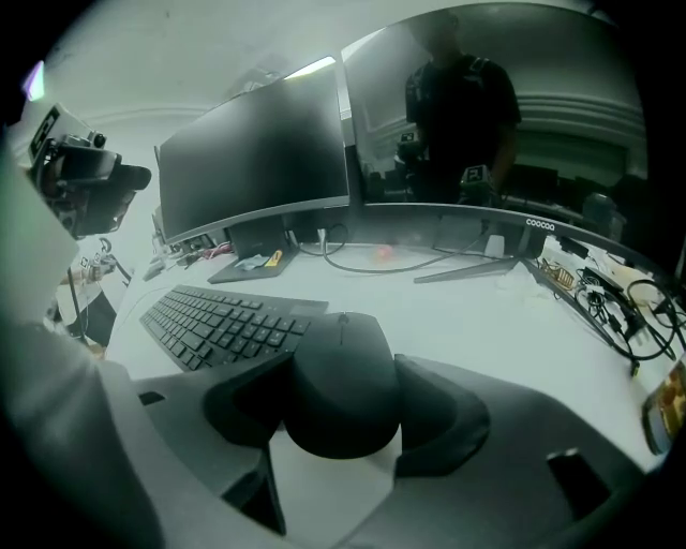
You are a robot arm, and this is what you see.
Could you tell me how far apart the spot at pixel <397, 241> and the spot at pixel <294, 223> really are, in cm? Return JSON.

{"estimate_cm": 31.7}

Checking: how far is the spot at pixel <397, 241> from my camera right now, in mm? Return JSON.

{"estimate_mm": 391}

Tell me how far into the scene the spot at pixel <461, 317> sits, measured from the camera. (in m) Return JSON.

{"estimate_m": 0.165}

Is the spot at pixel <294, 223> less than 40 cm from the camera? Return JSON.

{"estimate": false}

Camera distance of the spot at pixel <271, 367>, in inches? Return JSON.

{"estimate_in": 3.2}

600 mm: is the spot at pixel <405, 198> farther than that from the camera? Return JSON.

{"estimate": false}

